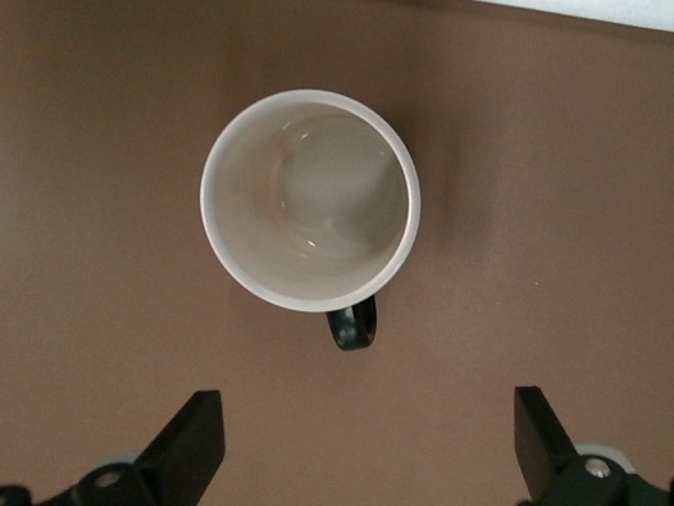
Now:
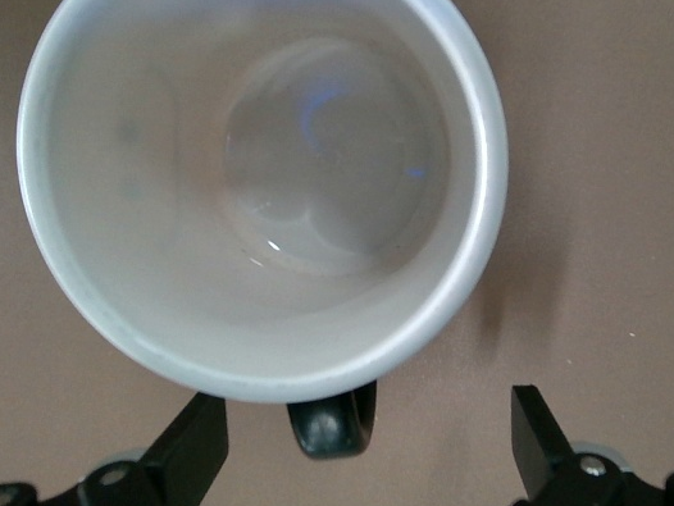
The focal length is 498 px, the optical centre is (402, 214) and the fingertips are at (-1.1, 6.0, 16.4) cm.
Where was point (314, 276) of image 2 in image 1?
[336, 259]
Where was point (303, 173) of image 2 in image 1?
[324, 198]
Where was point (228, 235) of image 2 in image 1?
[284, 238]
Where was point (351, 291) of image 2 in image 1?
[357, 264]
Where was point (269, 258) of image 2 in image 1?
[309, 251]
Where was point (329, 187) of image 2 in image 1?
[341, 205]
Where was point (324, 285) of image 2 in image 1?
[342, 263]
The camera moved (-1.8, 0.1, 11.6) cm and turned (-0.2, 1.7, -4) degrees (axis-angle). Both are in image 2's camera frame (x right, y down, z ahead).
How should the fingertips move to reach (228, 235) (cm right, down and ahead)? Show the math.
In image 1: (284, 238)
Lens distortion: small
Corrected for the turn = (284, 238) rotated by (0.2, -1.7, 4) degrees = (267, 228)
Parallax in x = 267 − 228 = 39 px
Pixels from centre = 267 − 402 = -135 px
Depth = (focal length × move right − pixels from centre × move ahead) ÷ parallax = (498 × (-1.8) − (-135) × 11.6) ÷ 39 = (-896.4 − (-1566)) ÷ 39 = 669.6 ÷ 39 = 17.2 cm
Right of the camera = (x − centre x) × depth ÷ focal length = (228 − 402) × 17.2 ÷ 498 = -6.0 cm
Down from the camera = (y − centre y) × depth ÷ focal length = (235 − 214) × 17.2 ÷ 498 = 0.7 cm
Offset = (right, down, depth) − fingertips = (-6.0, 0.7, 17.2) − (-1.1, 6.0, 16.4) = (-4.9, -5.3, 0.8) cm
Would closing now pinch that exact spot? no
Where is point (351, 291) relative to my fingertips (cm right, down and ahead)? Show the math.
In image 1: (357, 264)
Lens distortion: small
Corrected for the turn = (357, 264) rotated by (0.2, -1.7, 4) degrees = (339, 259)
Parallax in y = 259 − 291 = -32 px
Pixels from centre = 259 − 214 = 45 px
Depth = (focal length × move down − pixels from centre × move ahead) ÷ parallax = (498 × 0.1 − 45 × 11.6) ÷ (-32) = (49.8 − 522) ÷ (-32) = -472.2 ÷ (-32) = 14.8 cm
Right of the camera = (x − centre x) × depth ÷ focal length = (351 − 402) × 14.8 ÷ 498 = -1.5 cm
Down from the camera = (y − centre y) × depth ÷ focal length = (291 − 214) × 14.8 ÷ 498 = 2.3 cm
Offset = (right, down, depth) − fingertips = (-1.5, 2.3, 14.8) − (-1.1, 6.0, 16.4) = (-0.4, -3.7, -1.6) cm
Would closing now pinch that exact spot? no
